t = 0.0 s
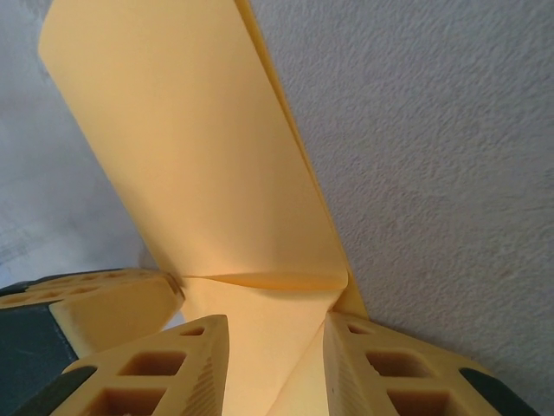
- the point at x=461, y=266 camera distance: 6.4 cm
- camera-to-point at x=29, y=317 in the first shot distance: 10.8 cm
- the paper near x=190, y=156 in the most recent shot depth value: 10.3 cm
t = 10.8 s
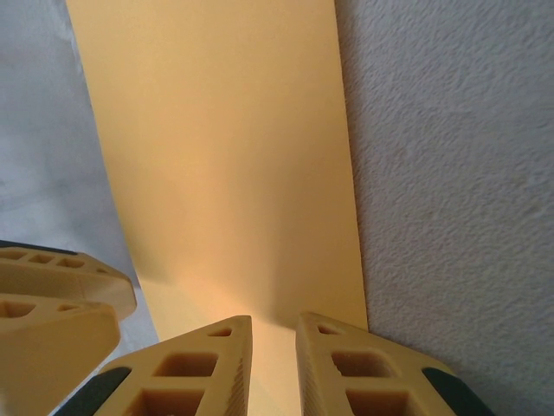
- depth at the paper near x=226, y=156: 9.0 cm
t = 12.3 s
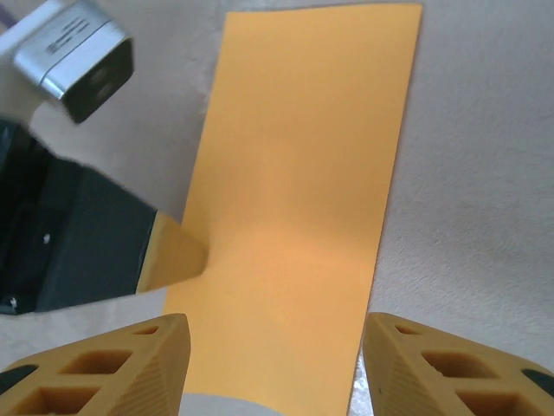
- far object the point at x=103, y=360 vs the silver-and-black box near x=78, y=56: the silver-and-black box near x=78, y=56
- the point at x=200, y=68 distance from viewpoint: 20.9 cm
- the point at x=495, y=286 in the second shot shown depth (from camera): 5.7 cm
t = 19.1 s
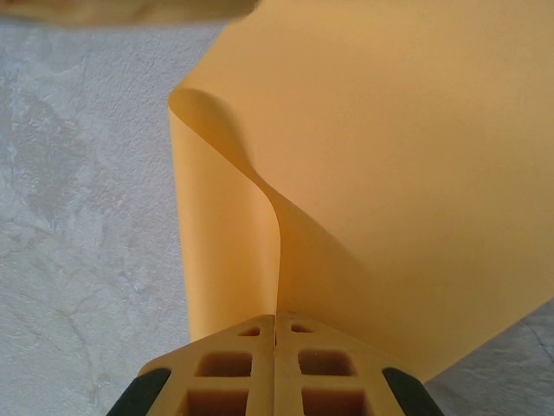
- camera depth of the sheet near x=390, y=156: 7.9 cm
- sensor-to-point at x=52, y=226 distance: 13.3 cm
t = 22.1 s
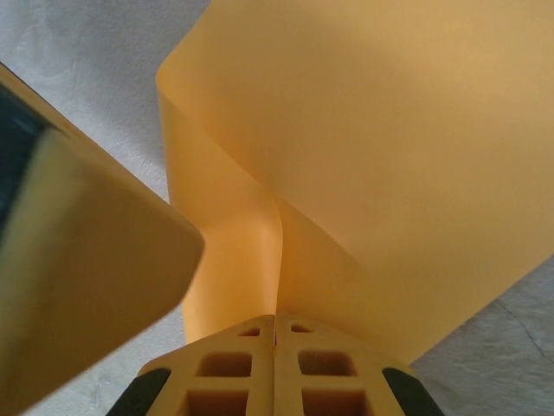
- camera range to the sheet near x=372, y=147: 7.9 cm
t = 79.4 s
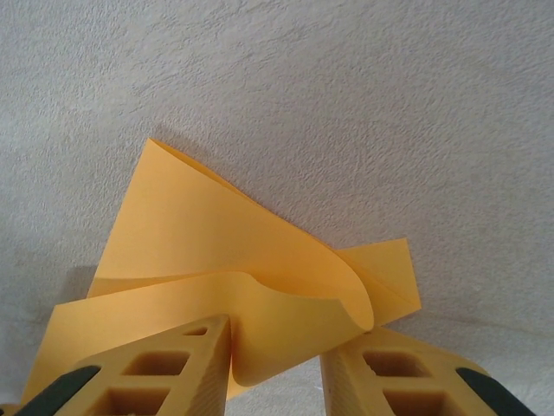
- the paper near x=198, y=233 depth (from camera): 9.1 cm
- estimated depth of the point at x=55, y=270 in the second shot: 13.8 cm
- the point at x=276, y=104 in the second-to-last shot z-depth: 8.8 cm
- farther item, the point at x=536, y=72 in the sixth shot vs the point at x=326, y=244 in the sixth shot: the point at x=326, y=244 in the sixth shot
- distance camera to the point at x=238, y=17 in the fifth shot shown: 9.0 cm
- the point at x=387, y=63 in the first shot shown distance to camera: 5.8 cm
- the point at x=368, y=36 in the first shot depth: 5.8 cm
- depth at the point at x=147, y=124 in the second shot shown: 10.9 cm
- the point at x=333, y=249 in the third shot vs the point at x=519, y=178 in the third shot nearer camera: the point at x=519, y=178 in the third shot
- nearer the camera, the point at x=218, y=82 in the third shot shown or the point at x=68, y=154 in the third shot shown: the point at x=218, y=82 in the third shot shown
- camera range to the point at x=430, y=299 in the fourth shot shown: 7.8 cm
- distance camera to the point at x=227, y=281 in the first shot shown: 11.9 cm
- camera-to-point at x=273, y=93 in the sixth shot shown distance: 7.8 cm
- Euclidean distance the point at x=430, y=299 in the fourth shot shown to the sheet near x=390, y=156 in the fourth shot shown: 3.4 cm
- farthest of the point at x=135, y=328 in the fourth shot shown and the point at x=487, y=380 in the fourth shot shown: the point at x=135, y=328 in the fourth shot shown
